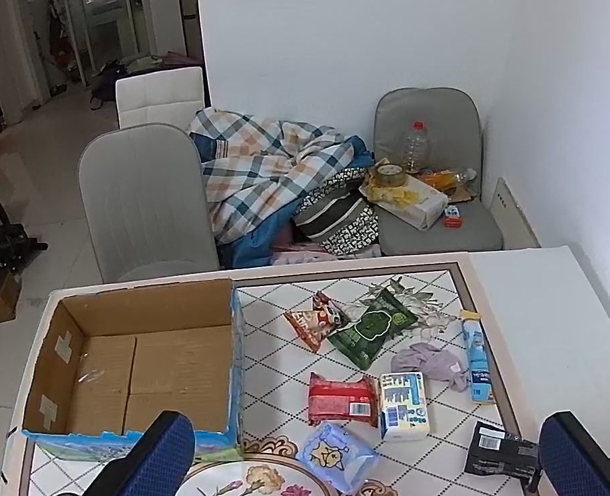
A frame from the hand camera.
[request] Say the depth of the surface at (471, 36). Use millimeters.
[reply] 1169
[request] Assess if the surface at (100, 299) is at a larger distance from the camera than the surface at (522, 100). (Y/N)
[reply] N
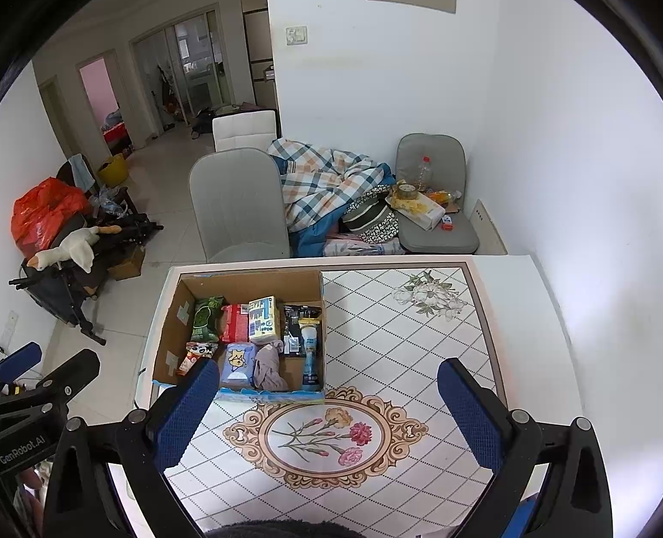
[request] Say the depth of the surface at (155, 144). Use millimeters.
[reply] 3285
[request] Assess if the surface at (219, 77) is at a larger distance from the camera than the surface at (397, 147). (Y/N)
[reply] Y
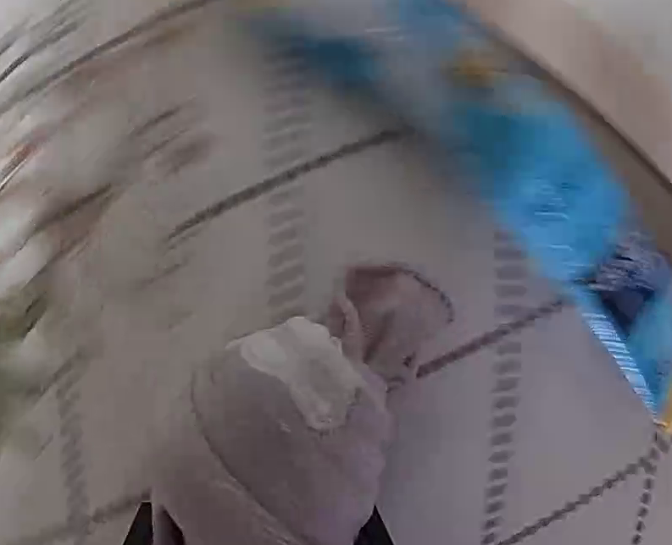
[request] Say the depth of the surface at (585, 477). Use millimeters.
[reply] 120
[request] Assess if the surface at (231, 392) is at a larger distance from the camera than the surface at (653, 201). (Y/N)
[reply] N
